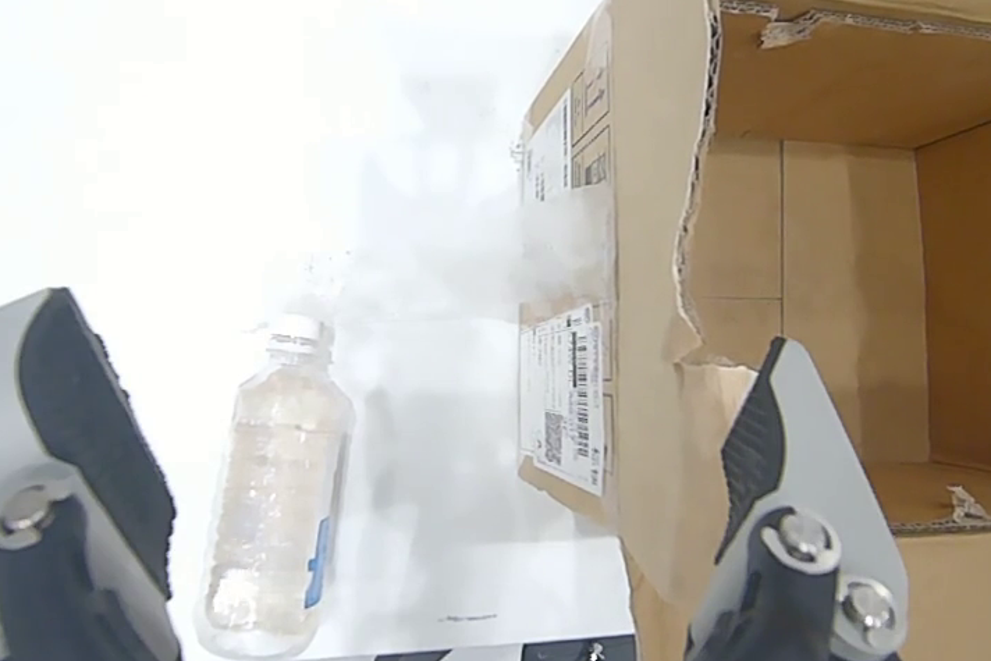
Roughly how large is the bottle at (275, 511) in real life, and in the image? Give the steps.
Actual size ≈ 18.4 cm
Opposite edges: (254, 657), (305, 316)
Apparent size = sqrt((305 - 254)^2 + (657 - 316)^2) = 345 px
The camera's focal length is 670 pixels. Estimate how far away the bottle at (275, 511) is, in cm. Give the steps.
Depth = focal length * actual size / apparent size = 670 * 18.4 / 345 = 35.7 cm
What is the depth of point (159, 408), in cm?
39.7
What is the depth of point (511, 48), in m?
0.448
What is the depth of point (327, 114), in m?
0.427
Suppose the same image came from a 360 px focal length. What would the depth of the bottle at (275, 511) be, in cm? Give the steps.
Depth = focal length * actual size / apparent size = 360 * 18.4 / 345 = 19.2 cm
